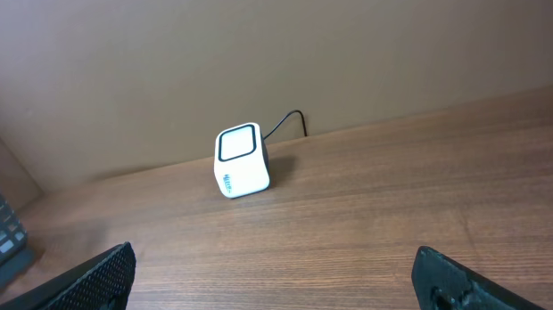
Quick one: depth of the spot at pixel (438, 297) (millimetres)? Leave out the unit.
82
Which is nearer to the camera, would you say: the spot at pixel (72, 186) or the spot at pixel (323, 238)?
spot at pixel (323, 238)
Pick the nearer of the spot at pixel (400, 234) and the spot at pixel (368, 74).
spot at pixel (400, 234)
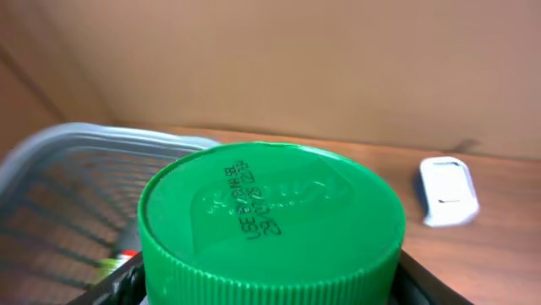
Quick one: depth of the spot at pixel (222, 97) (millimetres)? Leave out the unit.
630
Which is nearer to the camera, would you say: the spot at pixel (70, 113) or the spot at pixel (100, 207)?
spot at pixel (100, 207)
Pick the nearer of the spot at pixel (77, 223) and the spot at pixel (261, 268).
spot at pixel (261, 268)
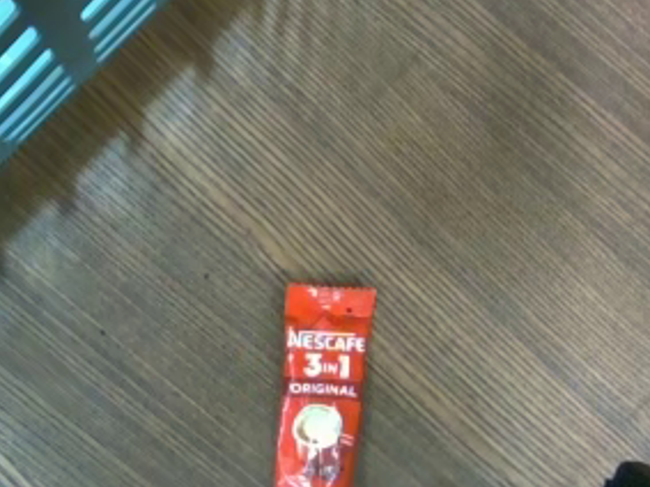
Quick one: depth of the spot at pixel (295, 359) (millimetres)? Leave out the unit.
284
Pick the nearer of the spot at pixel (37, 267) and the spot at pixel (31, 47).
spot at pixel (31, 47)
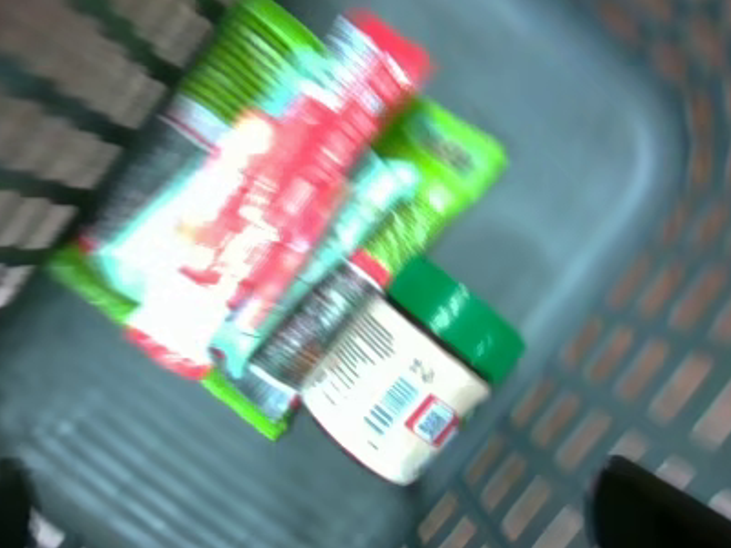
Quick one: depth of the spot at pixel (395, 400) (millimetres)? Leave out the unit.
249
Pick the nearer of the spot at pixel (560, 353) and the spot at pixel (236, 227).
spot at pixel (236, 227)
